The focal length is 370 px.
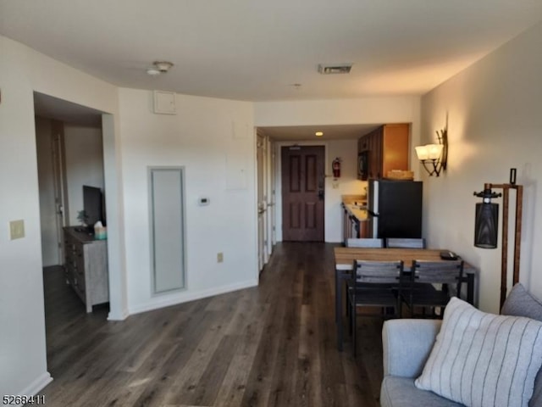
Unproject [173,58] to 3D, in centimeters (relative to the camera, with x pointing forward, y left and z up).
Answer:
(279, 74, 109)

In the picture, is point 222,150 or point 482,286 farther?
point 222,150

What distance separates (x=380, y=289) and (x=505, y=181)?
4.31 feet

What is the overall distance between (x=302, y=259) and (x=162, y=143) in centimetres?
323

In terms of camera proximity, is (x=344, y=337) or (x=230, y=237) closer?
(x=344, y=337)

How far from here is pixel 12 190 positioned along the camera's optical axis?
235 centimetres

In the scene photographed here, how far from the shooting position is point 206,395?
8.19 feet

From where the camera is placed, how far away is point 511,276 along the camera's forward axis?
239cm

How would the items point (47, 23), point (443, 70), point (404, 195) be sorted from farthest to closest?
1. point (404, 195)
2. point (443, 70)
3. point (47, 23)

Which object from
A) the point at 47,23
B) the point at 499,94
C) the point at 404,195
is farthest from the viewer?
the point at 404,195

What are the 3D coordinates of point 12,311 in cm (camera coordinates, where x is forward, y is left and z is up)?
(235, 164, -68)

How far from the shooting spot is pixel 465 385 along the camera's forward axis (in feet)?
5.25

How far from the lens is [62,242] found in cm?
570

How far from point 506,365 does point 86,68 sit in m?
3.36

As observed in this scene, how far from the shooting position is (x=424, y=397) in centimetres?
168

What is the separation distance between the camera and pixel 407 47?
2.54 m

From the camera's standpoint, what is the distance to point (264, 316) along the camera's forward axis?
3.85 metres

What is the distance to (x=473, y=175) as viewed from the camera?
2.93 m

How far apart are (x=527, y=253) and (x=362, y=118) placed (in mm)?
2627

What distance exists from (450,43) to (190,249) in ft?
10.7

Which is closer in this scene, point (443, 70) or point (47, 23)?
point (47, 23)

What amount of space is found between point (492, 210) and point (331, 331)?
6.18 ft

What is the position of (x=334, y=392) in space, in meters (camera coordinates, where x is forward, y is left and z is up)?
(2.51, -0.43, -1.28)
